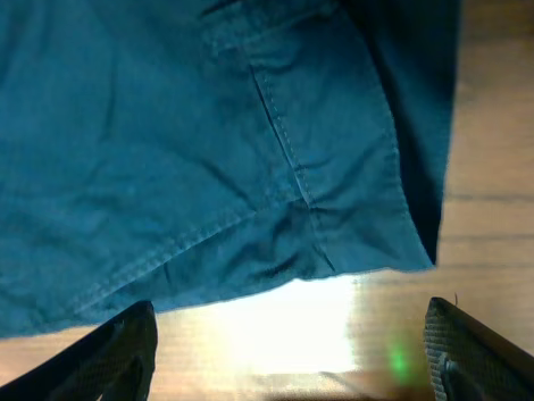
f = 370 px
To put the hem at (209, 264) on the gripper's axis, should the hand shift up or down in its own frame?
down
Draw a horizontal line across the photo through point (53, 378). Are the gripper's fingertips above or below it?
above
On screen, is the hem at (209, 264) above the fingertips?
yes
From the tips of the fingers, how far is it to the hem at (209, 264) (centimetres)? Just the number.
9.8
